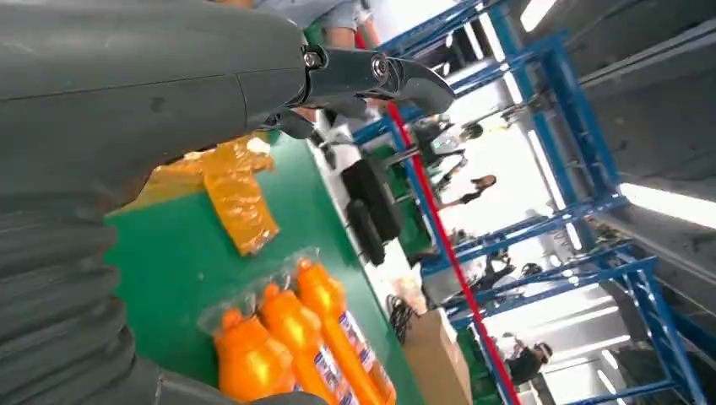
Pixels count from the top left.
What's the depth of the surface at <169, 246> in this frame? roughly 36.8 centimetres
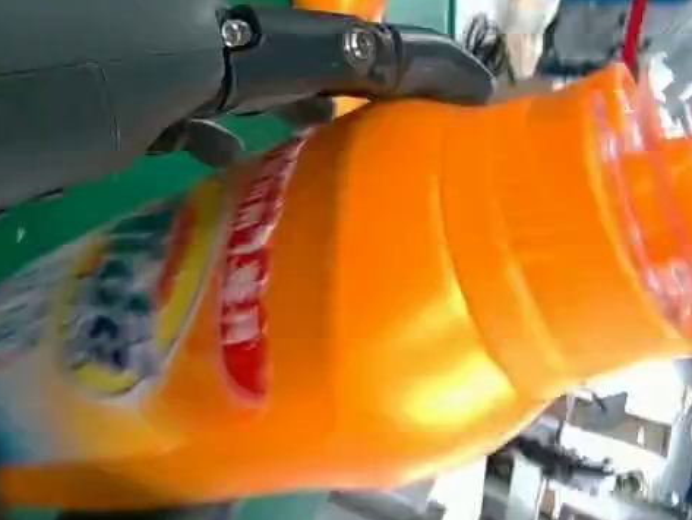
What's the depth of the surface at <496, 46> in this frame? roughly 96.0 centimetres
